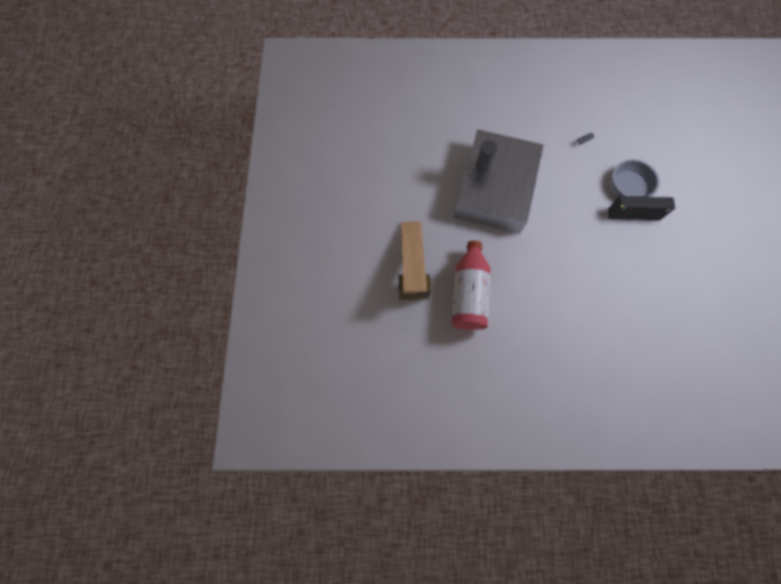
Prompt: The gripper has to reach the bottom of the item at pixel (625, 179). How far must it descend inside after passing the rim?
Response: 1 inch.

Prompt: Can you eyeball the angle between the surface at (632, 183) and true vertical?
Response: 90°.

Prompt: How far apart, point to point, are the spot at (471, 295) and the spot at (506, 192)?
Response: 9 inches.

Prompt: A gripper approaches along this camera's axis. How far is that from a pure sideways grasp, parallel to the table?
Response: 73°.

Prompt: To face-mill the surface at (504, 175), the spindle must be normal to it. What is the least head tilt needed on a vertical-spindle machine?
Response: 0°.

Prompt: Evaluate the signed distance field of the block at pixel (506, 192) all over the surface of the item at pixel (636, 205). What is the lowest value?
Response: 7 inches.

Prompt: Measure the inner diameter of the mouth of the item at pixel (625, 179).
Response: 3 inches.

